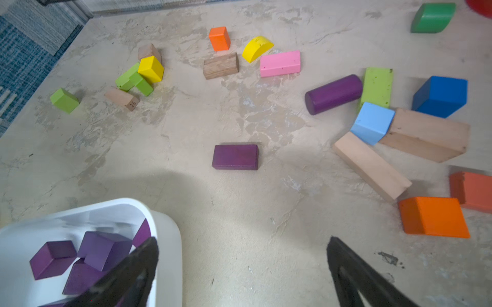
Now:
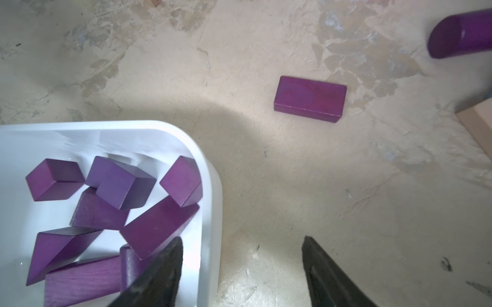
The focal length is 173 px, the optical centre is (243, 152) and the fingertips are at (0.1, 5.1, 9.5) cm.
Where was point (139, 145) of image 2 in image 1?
[118, 216]
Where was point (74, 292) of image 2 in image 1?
out of view
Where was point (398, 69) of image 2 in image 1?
[292, 125]
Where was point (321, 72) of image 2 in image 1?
[244, 136]
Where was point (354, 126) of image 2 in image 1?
[270, 170]
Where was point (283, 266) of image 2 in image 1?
[233, 293]
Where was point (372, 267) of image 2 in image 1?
[297, 277]
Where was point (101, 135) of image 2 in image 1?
[90, 214]
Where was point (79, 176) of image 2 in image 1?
[72, 251]
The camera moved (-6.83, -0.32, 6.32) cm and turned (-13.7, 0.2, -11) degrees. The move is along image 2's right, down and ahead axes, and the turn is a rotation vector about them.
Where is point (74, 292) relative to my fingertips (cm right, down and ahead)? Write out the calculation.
Same point in image 1: out of view, so can't triangulate
Depth by eye ≈ 15.6 cm
Right of the camera ≈ -15.3 cm
Down from the camera ≈ 11.8 cm
Offset = (right, down, depth) − fingertips = (-15.3, 11.8, 15.6) − (0.1, 5.1, 9.5) = (-15.4, 6.7, 6.1) cm
Would closing now pinch that exact spot? no
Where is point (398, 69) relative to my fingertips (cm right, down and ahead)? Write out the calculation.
Same point in image 1: (292, 125)
Lens distortion: small
With the camera's turn undone = (292, 125) rotated by (13.7, -0.2, 11) degrees = (303, 91)
Parallax in x = 303 − 398 = -95 px
Pixels from centre = 303 − 243 = 60 px
Depth = (focal length × move right − pixels from centre × move ahead) / parallax = (173 × (-6.83) − 60 × 6.32) / (-95) = (-1181.59 − 379.2) / (-95) = -1560.79 / (-95) = 16.4 cm
Right of the camera ≈ 14.7 cm
Down from the camera ≈ -7.4 cm
Offset = (right, down, depth) − fingertips = (14.7, -7.4, 16.4) − (0.1, 5.1, 9.5) = (14.6, -12.5, 6.9) cm
Would closing now pinch that exact spot? no
